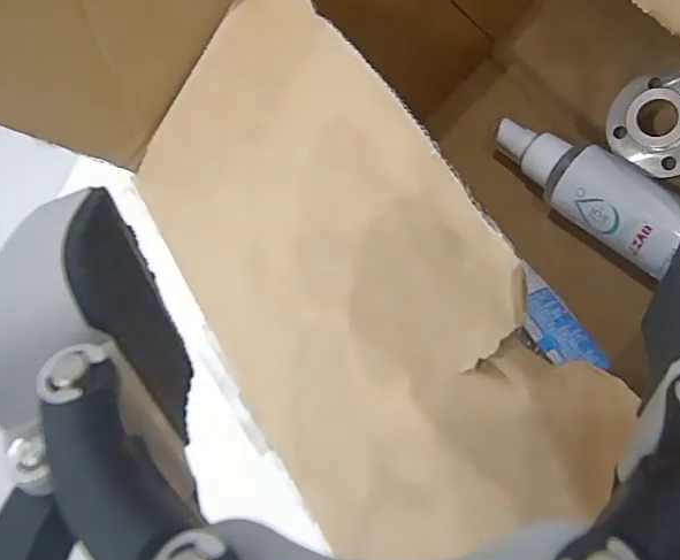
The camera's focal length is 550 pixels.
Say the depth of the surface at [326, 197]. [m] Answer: I'd say 0.190 metres.
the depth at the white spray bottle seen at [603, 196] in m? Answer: 0.241 metres or so.
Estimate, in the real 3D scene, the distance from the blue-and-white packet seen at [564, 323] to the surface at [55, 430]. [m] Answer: Just about 0.268 metres.
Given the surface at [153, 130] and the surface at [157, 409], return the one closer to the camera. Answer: Closer: the surface at [157, 409]
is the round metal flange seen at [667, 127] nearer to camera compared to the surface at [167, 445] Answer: no
